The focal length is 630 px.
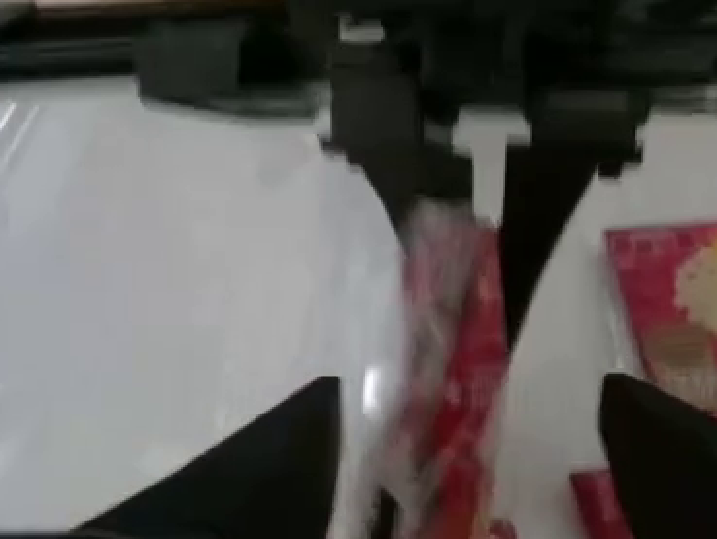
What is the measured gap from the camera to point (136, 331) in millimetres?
328

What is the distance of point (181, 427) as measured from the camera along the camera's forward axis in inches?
11.45

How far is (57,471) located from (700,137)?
38.4 centimetres

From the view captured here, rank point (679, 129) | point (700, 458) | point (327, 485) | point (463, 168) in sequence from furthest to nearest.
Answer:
point (679, 129), point (463, 168), point (327, 485), point (700, 458)

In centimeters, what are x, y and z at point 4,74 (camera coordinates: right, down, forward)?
(-25.3, -13.9, 48.4)

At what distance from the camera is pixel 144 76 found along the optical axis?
0.18m

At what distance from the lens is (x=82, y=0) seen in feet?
1.69

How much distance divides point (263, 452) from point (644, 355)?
23.7 cm

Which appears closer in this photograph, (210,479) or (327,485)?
(210,479)

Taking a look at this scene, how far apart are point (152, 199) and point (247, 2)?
192 mm

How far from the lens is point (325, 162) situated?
38.8 centimetres

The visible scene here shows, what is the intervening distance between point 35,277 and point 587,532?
0.31m

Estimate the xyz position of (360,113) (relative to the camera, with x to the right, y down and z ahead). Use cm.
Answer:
(0.1, -4.0, 16.4)

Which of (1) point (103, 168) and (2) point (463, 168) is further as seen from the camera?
(1) point (103, 168)

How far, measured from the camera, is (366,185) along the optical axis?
373mm

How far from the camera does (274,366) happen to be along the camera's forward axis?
30.4 cm

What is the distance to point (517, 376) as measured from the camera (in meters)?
0.28
